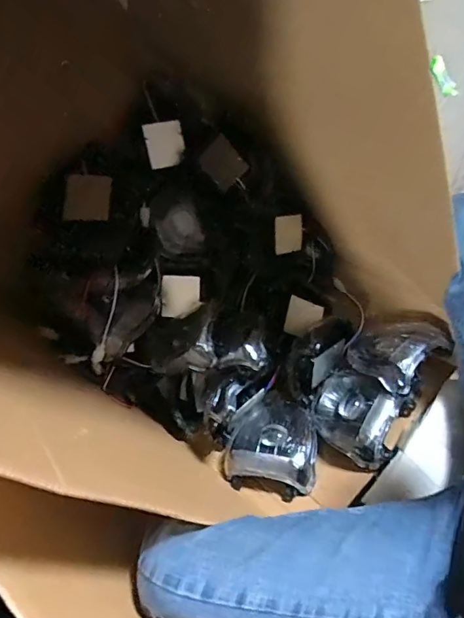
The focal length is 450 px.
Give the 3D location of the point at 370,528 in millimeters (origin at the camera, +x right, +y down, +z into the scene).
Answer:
(146, 229, 470)

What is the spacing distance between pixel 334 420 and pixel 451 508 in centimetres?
19.6

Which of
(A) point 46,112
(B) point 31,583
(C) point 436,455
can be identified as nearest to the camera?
(B) point 31,583

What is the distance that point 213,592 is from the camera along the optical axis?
416 mm

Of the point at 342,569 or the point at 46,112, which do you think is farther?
the point at 46,112

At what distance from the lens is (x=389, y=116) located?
0.481 meters

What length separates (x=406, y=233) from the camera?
0.606m

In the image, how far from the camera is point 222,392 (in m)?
0.651

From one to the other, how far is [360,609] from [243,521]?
132mm

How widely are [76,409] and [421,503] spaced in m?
0.416

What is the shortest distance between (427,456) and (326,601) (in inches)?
9.61

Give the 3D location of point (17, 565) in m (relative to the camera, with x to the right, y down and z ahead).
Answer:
(-0.182, 0.220, 0.411)

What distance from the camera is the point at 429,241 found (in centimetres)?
59.2

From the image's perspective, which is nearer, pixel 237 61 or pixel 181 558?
pixel 181 558

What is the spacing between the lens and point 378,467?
603 millimetres

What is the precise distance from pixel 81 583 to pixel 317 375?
405mm

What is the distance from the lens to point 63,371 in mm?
686

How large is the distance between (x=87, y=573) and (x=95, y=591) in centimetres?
2.0

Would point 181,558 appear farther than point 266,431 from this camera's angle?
No

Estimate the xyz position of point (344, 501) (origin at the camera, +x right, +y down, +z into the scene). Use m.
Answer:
(0.152, 0.257, 0.602)

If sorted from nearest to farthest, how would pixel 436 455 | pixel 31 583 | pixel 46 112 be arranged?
pixel 31 583
pixel 436 455
pixel 46 112

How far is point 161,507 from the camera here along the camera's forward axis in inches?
16.14

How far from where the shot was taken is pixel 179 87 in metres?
0.687
